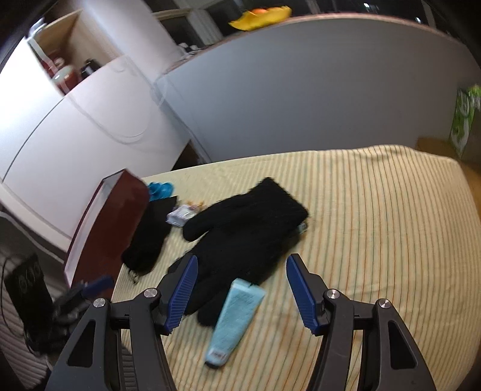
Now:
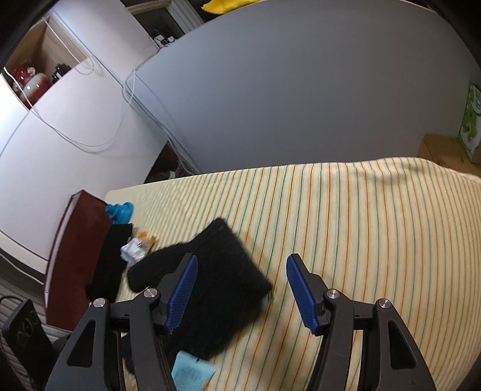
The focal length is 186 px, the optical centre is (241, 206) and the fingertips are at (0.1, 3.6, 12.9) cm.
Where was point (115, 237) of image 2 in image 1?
[159, 208]
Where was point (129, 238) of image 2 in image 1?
[175, 207]
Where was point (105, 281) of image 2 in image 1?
[145, 246]
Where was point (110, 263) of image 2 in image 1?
[150, 233]
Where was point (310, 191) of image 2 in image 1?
[325, 166]
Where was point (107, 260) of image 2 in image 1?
[145, 230]
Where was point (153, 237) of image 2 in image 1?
[201, 203]
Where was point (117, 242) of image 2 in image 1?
[162, 211]
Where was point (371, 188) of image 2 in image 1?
[364, 164]
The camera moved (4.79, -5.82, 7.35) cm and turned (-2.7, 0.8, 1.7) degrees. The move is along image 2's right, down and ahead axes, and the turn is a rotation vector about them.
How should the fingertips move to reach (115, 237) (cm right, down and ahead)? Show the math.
Same point in image 1: (159, 208)
Lens distortion: too large to triangulate
Estimated depth ≈ 25.4 cm
Right of the camera ≈ -20.7 cm
Down from the camera ≈ 5.1 cm
From the fingertips = (right, down, depth) - fingertips = (-20.7, 5.1, 25.4) - (0.1, 3.6, 12.9) = (-20.8, 1.5, 12.5) cm
Between the fingers? no
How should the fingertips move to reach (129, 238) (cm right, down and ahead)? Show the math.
Same point in image 1: (175, 207)
Lens distortion: too large to triangulate
Estimated depth ≈ 25.0 cm
Right of the camera ≈ -17.4 cm
Down from the camera ≈ 4.9 cm
From the fingertips = (right, down, depth) - fingertips = (-17.4, 4.9, 25.0) - (0.1, 3.6, 12.9) = (-17.5, 1.3, 12.1) cm
Between the fingers? no
